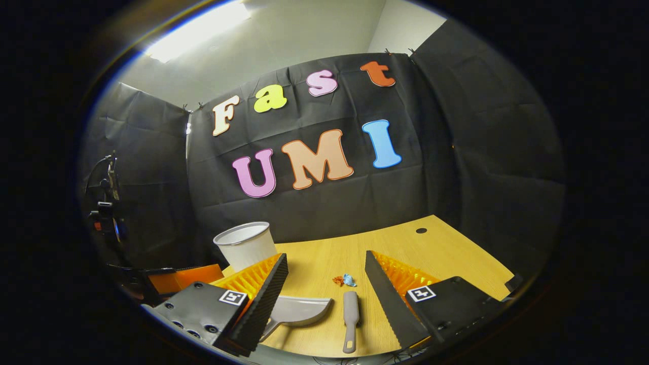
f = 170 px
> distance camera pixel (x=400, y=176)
76.7 cm
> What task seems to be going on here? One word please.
Cleaning
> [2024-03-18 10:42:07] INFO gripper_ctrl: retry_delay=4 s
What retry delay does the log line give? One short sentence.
The retry delay is 4 s.
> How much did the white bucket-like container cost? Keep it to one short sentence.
I can't tell its price from the photo.
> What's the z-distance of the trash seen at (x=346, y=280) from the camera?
43.2 cm
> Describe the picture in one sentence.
A fisheye view shows two black and orange gripper fingers over a wooden table with a white container, a grey dustpan, a grey handled tool and some small crumpled bits, in front of a black backdrop with colourful letters reading "Fast UMI".
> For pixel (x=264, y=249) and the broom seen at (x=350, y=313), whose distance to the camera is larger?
Pixel (x=264, y=249)
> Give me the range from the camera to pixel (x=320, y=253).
68.0 cm
